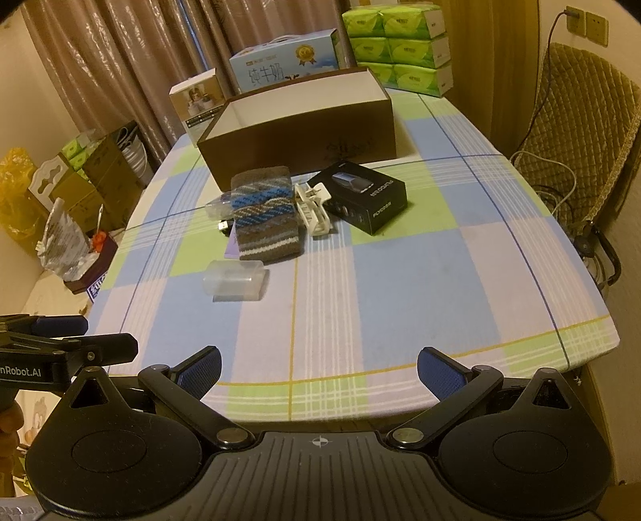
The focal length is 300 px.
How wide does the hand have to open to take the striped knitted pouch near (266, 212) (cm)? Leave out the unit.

9.2

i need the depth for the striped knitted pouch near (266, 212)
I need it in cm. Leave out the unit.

41.4

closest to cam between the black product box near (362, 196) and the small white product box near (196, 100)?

black product box

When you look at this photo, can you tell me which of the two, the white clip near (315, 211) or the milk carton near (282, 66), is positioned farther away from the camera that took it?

milk carton

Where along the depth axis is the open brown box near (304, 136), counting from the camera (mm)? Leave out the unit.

464

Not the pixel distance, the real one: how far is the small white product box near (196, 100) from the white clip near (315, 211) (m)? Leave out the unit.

0.534

